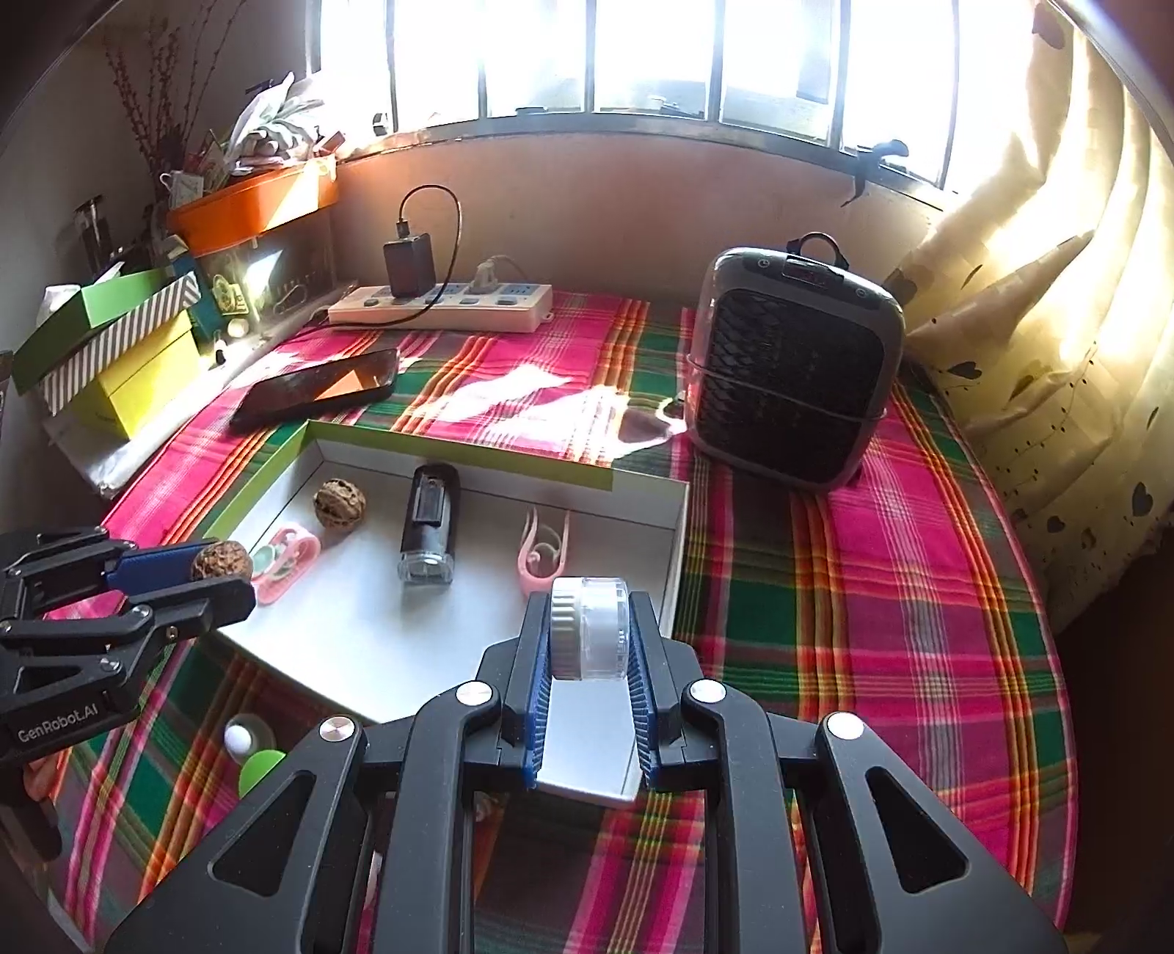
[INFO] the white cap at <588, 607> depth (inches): 4.1
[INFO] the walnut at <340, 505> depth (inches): 8.5
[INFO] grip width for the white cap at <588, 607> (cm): 1.9
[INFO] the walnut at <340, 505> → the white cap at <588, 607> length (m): 0.174
